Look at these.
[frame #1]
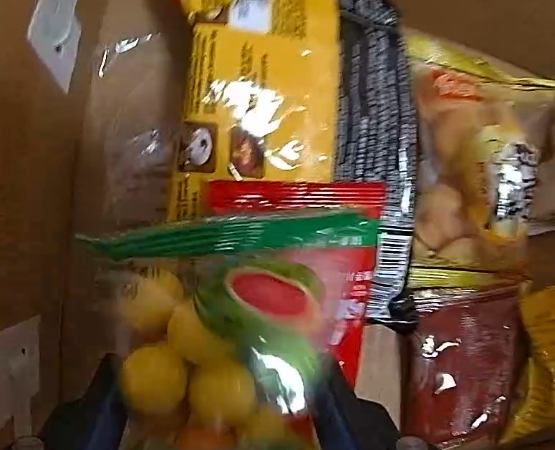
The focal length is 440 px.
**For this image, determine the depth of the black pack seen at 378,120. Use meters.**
0.166

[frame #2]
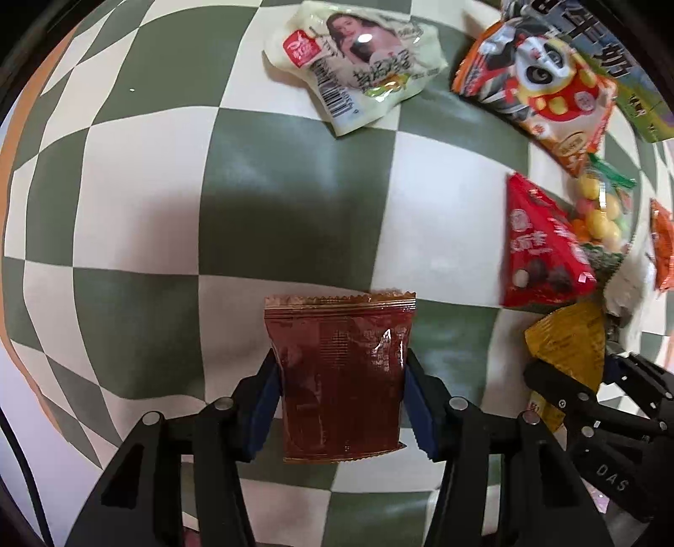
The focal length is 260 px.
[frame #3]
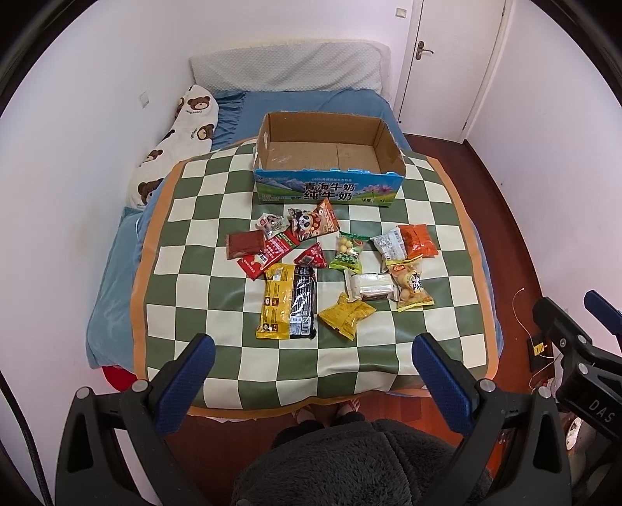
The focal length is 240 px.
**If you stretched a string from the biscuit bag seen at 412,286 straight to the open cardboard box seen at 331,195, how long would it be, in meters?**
0.273

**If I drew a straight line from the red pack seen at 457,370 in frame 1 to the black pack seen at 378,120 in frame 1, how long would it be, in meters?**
0.124

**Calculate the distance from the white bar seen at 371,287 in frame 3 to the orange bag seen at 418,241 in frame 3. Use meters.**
0.161

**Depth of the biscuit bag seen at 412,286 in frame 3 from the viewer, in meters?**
0.469

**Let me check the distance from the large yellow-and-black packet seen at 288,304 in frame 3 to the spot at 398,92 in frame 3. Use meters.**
2.048

